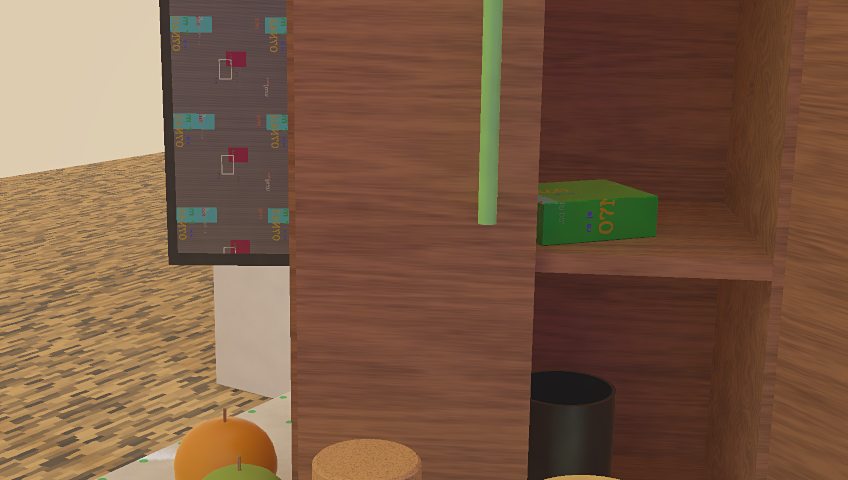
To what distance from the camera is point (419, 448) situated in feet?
2.41

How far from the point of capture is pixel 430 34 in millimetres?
677

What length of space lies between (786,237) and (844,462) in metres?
0.14

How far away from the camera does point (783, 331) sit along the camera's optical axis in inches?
27.85

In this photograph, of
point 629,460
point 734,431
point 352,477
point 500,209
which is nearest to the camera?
point 352,477

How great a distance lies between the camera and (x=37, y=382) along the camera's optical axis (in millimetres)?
3005

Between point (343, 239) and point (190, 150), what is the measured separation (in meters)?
0.37

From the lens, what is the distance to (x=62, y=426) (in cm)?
271.7

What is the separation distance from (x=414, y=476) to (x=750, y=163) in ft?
1.09

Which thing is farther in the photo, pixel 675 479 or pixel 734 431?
pixel 675 479

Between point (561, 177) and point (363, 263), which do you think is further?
point (561, 177)

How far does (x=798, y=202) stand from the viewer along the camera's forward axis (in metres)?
0.69

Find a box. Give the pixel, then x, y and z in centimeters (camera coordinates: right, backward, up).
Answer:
[593, 212], at (10.9, -74.0, 1.8)

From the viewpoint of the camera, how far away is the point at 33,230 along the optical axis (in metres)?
4.76

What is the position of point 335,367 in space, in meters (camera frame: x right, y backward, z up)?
(-0.056, -0.729, -0.081)

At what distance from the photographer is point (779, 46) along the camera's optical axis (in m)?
0.71

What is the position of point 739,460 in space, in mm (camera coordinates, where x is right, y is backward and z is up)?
(217, -788, -151)

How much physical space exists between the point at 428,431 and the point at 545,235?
0.477ft
